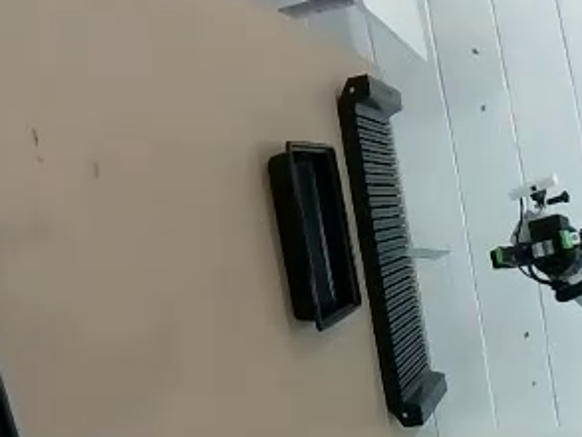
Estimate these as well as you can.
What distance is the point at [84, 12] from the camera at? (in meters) Somewhere near 0.467 m.
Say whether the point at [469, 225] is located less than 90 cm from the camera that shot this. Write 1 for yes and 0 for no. 0
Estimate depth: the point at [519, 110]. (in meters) The depth is 1.998 m.
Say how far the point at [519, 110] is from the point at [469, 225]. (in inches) roughly 14.6 in
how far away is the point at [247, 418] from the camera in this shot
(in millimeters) I'd say 586 mm.
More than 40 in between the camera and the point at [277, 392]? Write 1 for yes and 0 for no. 0
